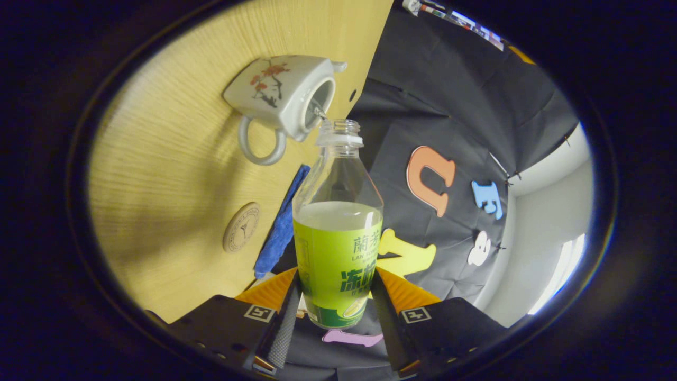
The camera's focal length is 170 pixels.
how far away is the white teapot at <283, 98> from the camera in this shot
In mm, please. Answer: About 76 mm
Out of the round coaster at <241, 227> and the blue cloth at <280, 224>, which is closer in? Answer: The round coaster
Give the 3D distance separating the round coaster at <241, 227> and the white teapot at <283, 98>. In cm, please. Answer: About 22.5 cm
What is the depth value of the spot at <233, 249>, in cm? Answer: About 22.1 cm
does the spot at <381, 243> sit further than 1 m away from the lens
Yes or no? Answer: No
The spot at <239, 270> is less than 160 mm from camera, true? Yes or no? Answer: No
